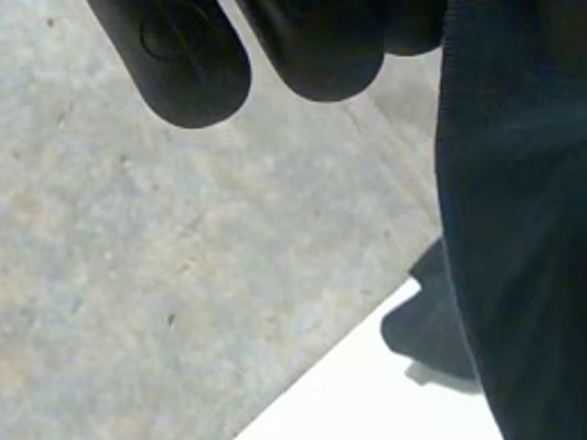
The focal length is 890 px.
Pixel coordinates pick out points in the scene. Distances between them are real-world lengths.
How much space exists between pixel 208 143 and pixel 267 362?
0.17 meters

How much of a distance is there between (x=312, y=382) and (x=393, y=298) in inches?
3.46

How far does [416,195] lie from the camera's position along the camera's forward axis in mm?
701

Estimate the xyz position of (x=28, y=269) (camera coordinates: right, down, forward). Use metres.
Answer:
(-0.181, 0.032, 0.661)

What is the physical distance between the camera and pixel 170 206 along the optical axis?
671mm

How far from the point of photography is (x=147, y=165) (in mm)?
665

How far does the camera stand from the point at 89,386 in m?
0.68

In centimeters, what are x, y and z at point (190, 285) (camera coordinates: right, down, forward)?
(-7.3, 4.6, 68.0)

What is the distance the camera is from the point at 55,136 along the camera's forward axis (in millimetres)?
652

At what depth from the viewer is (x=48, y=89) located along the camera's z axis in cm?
64.7

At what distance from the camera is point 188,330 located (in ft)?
2.25

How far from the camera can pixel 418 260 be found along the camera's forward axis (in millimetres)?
703

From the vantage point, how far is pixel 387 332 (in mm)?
643

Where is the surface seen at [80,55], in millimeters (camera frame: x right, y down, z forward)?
(-149, -118, 648)

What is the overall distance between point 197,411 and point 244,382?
3.9 cm
